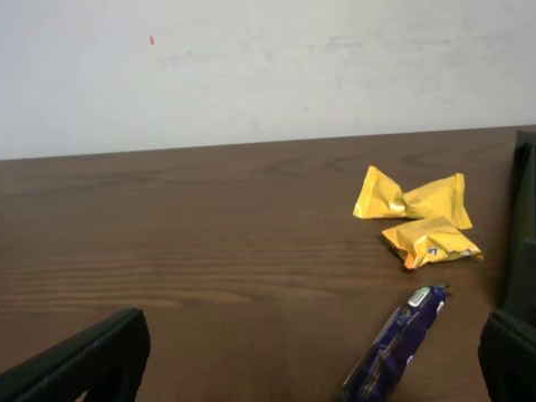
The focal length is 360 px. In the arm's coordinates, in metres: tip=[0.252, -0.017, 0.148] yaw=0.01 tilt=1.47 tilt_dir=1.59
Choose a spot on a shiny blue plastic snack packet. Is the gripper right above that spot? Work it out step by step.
Shiny blue plastic snack packet: pixel (373, 379)
Spot straight below the gripper: below the picture
Gap right in the picture: about 0.034 m
Gap up in the picture: about 0.064 m
Picture right, in the arm's axes = (cos(yaw), sin(yaw)) = (cos(0.01), sin(0.01)) = (1.000, 0.010)
Picture up, in the arm's axes = (-sin(yaw), cos(yaw)) = (-0.010, 1.000)
Move = gap right * picture right + gap up * picture up = 0.034 * (1.000, 0.010) + 0.064 * (-0.010, 1.000) = (0.033, 0.064) m
Target = tip + move = (0.252, -0.017) + (0.033, 0.064) = (0.285, 0.047) m
Distance to move = sqrt(0.033^2 + 0.064^2) = 0.072 m
Lined up (within 0.02 m)? 0.072 >= 0.02, so no
